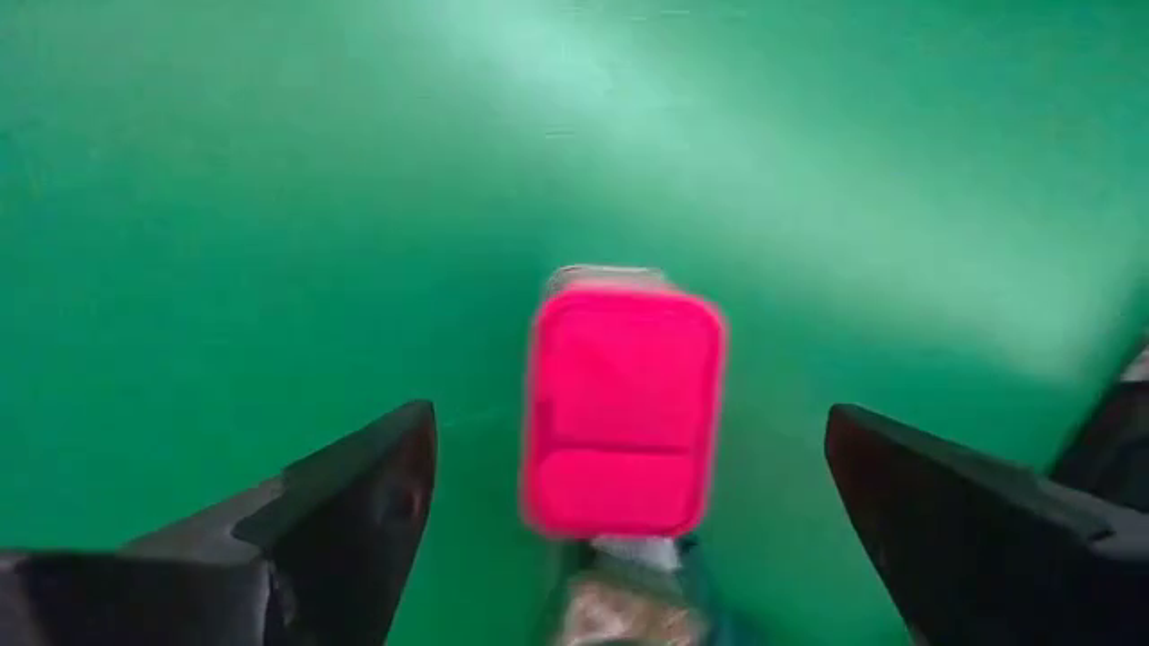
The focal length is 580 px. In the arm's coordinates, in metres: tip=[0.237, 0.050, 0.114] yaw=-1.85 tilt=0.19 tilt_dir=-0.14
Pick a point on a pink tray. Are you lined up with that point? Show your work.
Pink tray: at (629, 350)
Where the gripper would land: (622, 371)
Gap right in the image ≈ 0.002 m
Gap up in the image ≈ 0.006 m
Image right, in the arm's axes = (cos(yaw), sin(yaw)) = (cos(-1.85), sin(-1.85)) = (-0.276, -0.961)
Image up, in the arm's axes = (-sin(yaw), cos(yaw)) = (0.961, -0.276)
Move = gap right · image right + gap up · image up = 0.002 · (-0.276, -0.961) + 0.006 · (0.961, -0.276) = (0.005, -0.004) m
Goal = tip + move = (0.237, 0.050) + (0.005, -0.004) = (0.242, 0.046) m
Distance to move = √(0.005² + (-0.004)²) = 0.006 m
Lined up (within 0.02 m)? 0.006 < 0.02, so yes
